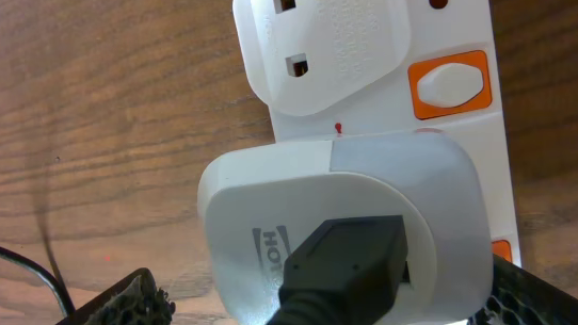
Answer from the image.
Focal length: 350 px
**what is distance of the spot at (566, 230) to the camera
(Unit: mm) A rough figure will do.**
111 mm

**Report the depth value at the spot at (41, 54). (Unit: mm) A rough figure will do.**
171 mm

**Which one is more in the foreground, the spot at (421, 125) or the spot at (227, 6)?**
The spot at (421, 125)

